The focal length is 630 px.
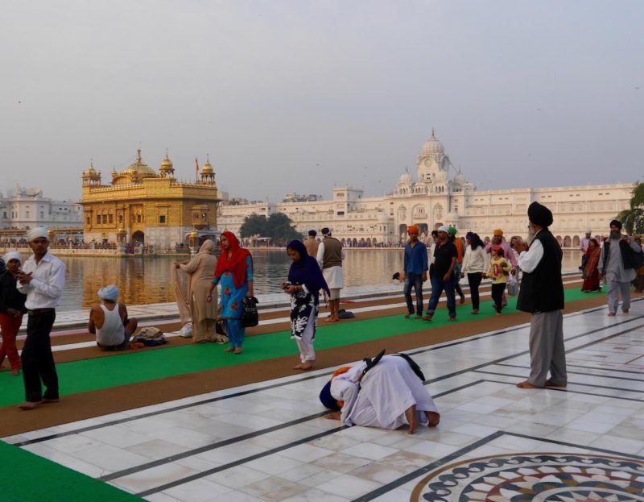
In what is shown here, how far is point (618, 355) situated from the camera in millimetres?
6488

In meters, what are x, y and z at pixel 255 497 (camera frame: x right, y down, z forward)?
(-0.31, 1.15, 2.96)

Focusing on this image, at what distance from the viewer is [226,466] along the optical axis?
11.1ft

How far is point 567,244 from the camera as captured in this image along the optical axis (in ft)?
257

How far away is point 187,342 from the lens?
742 cm

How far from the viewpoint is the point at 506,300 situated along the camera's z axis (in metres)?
12.0

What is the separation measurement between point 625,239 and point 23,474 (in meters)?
9.15

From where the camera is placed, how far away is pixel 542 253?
516 centimetres

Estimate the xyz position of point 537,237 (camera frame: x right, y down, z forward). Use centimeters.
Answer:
(179, -11, 526)

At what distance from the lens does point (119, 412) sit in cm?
447

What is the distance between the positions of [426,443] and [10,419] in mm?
2746

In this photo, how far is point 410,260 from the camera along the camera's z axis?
31.1ft

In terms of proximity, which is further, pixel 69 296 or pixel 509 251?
pixel 69 296

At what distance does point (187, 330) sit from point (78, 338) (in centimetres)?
136

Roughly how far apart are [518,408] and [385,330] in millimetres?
4017

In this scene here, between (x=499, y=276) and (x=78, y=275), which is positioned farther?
(x=78, y=275)

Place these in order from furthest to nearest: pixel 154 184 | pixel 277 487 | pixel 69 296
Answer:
pixel 154 184
pixel 69 296
pixel 277 487

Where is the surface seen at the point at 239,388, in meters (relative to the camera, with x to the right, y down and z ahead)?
(-0.67, 1.12, 5.18)

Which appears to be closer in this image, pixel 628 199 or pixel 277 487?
pixel 277 487

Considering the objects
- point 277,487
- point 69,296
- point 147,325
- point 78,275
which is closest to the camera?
point 277,487

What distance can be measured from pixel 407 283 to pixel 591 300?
4845mm

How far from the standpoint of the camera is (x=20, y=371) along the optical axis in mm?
5715

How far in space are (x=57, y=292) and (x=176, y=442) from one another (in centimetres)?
164
